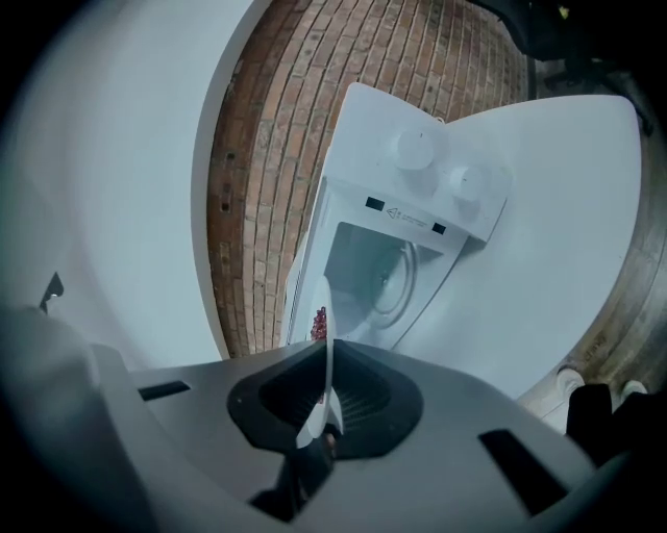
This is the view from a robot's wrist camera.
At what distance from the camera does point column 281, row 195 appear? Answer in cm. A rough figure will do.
53 centimeters.
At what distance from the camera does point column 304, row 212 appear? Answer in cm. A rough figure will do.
57 centimeters.
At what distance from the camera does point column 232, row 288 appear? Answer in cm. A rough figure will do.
72 centimeters.
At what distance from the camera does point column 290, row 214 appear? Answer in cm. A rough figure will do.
57 centimeters.
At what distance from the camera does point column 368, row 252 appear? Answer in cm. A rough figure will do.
48 centimeters.
